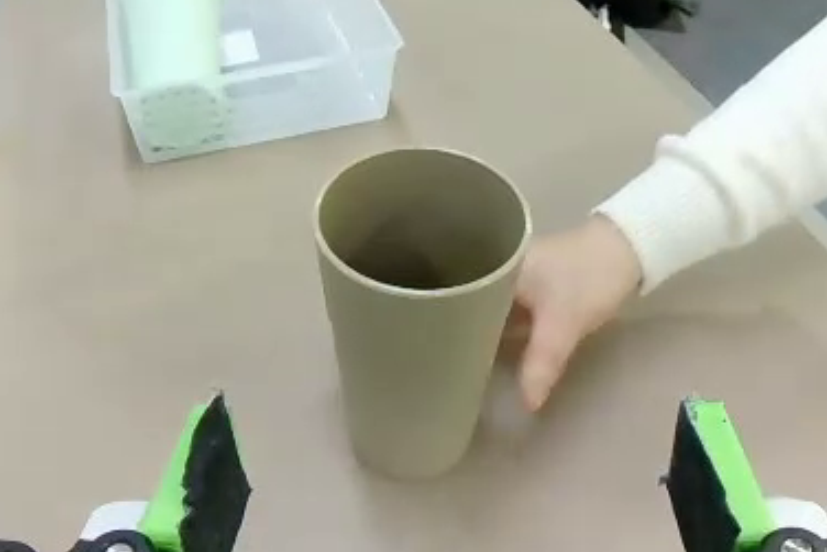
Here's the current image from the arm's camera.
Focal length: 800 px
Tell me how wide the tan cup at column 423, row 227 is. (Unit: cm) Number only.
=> 7.4
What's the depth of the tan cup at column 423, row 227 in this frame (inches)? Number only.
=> 14.4
